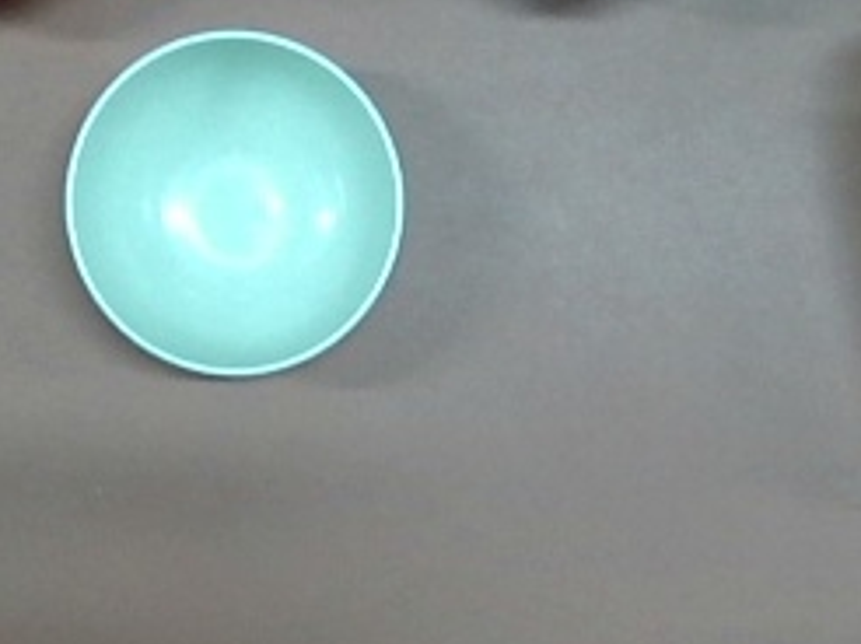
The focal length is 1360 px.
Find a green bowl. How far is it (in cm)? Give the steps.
Location: (232, 183)
Edges: (234, 33), (234, 376)
Size in pixels = 376 - 33 = 343 px
Physical size ≈ 14.0 cm
Distance = focal length * physical size / size in pixels = 1360 * 14.0 / 343 = 55.5 cm
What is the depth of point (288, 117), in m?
0.575
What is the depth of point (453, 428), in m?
0.602
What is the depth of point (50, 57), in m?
0.584
